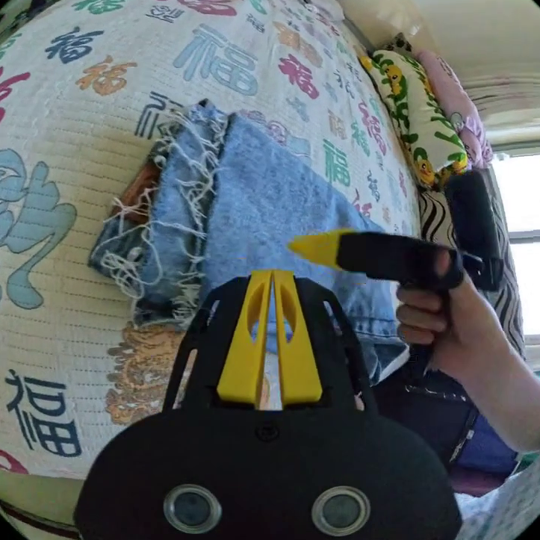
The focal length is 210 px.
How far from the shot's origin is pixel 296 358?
0.072 m

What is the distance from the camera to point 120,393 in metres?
0.129

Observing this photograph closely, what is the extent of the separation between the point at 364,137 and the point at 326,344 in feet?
1.868

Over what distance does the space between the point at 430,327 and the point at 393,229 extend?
467mm

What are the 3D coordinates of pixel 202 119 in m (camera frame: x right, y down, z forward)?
(-0.063, -0.137, 0.157)

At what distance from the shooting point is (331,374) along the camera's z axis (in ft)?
0.216

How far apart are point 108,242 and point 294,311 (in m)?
0.137

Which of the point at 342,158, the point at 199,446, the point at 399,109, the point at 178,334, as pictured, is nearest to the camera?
the point at 199,446

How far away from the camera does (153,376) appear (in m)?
0.150

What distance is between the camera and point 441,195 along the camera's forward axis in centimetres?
83.1

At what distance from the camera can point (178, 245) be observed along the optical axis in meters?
0.146

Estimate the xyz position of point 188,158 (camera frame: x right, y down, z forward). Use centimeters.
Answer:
(-6.7, -9.0, 14.9)

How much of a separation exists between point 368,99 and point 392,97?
342 millimetres

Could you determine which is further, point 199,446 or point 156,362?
point 156,362

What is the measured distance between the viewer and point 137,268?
129mm

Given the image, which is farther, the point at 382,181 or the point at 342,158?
the point at 382,181

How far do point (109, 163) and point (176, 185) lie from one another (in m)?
0.067

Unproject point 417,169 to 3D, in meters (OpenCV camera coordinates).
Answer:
(0.720, -0.489, 0.797)

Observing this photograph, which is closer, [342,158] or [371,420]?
[371,420]

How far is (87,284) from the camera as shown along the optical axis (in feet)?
0.398

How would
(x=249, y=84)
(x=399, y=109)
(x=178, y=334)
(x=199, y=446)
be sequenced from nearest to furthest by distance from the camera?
(x=199, y=446), (x=178, y=334), (x=249, y=84), (x=399, y=109)

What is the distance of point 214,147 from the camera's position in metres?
0.165

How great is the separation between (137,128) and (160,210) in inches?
3.65
